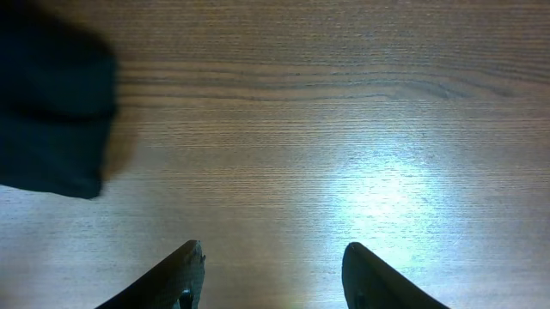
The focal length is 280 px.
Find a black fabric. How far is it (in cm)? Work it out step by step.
Position in the image: (58, 108)
Edge pixels: (58, 21), (58, 193)
Apparent size = 193 - 21 = 172 px
True size: about 15.0 cm
Depth = focal length * true size / apparent size = 280 * 15.0 / 172 = 24.4 cm
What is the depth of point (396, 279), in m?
0.066
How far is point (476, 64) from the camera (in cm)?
22.2
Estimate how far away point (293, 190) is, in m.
0.266
